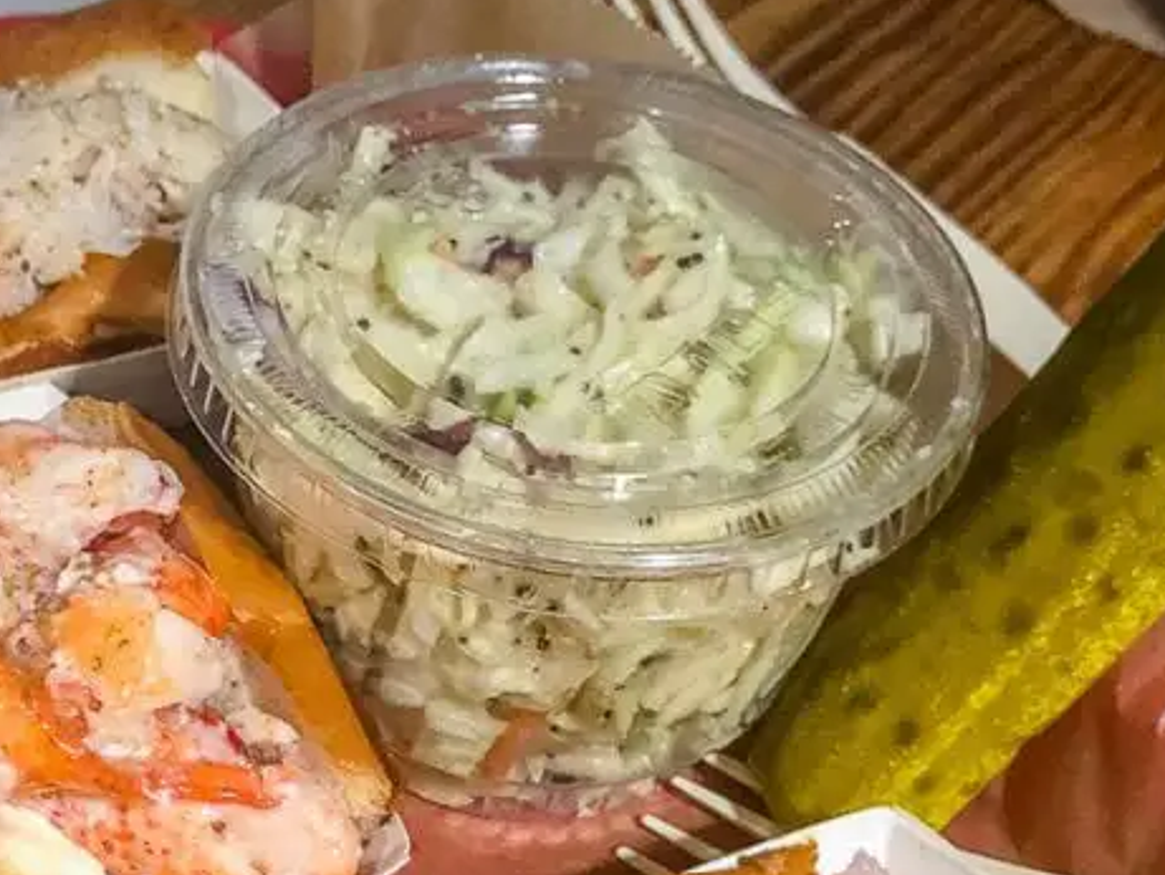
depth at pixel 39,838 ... 11 in
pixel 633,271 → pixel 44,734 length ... 3 in
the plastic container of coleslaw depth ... 12 in
